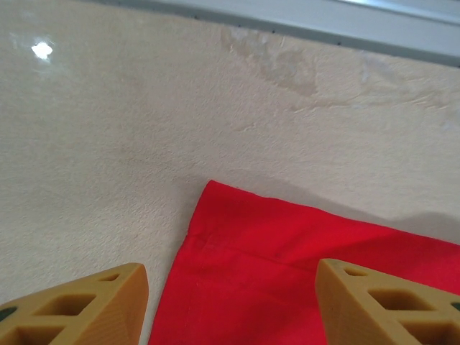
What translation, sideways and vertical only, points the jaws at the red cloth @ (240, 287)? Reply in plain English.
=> Needs 0.005m to the right and 0.033m down to point at the red cloth @ (240, 287).
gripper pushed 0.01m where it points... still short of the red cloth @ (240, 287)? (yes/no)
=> yes
